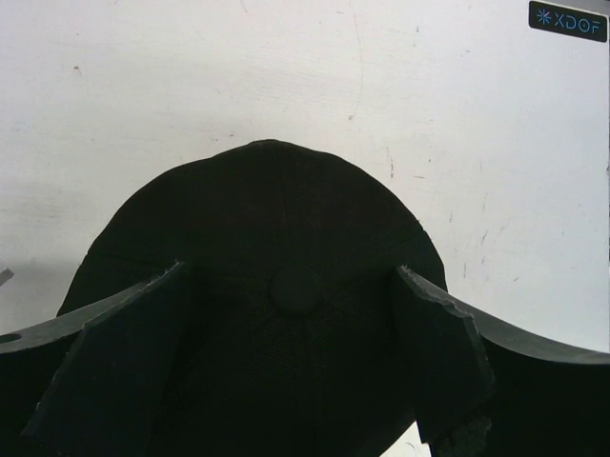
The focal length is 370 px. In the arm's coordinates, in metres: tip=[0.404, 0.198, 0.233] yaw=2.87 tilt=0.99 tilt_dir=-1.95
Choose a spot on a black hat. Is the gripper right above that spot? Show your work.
Black hat: pixel (291, 366)
Going straight down, the gripper lands at: (289, 275)
Gap right in the picture ≈ -0.001 m
Gap up in the picture ≈ -0.031 m
Picture right, in the arm's axes = (cos(yaw), sin(yaw)) = (cos(2.87), sin(2.87)) = (-0.963, 0.268)
Picture up, in the arm's axes = (-sin(yaw), cos(yaw)) = (-0.268, -0.963)
Move = gap right * picture right + gap up * picture up = -0.001 * (-0.963, 0.268) + (-0.031) * (-0.268, -0.963) = (0.009, 0.030) m
Goal = tip + move = (0.404, 0.198) + (0.009, 0.030) = (0.413, 0.228) m
Length of the move = sqrt(0.009^2 + 0.030^2) = 0.031 m
Lined up (within 0.02 m)? 0.031 >= 0.02, so no
